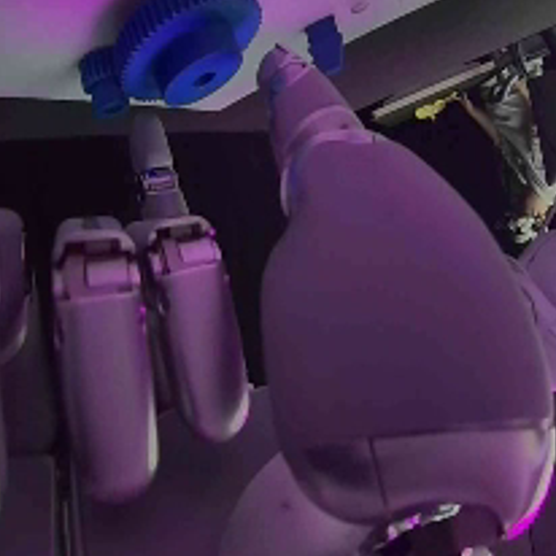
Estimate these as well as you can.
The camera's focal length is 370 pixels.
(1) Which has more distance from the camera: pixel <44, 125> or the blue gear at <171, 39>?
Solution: pixel <44, 125>
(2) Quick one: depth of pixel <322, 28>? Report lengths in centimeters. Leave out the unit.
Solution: 18
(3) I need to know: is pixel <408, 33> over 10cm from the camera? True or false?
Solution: true
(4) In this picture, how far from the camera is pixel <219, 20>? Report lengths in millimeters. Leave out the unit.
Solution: 114
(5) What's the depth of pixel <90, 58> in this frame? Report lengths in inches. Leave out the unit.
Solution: 5
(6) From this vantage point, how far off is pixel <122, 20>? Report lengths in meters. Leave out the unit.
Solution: 0.11
